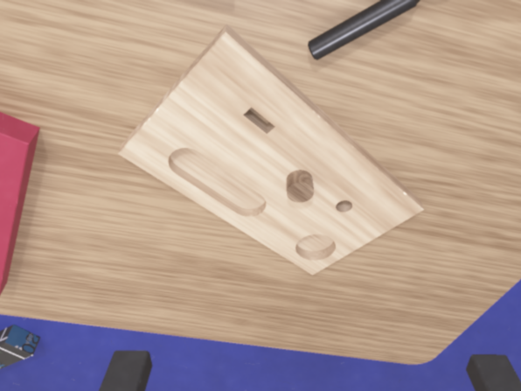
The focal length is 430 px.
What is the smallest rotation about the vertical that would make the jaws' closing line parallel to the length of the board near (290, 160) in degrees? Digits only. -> 44
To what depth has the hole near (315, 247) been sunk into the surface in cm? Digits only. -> 0.7
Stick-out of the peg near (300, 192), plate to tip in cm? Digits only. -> 0.9
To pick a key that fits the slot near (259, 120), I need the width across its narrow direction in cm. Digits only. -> 0.5
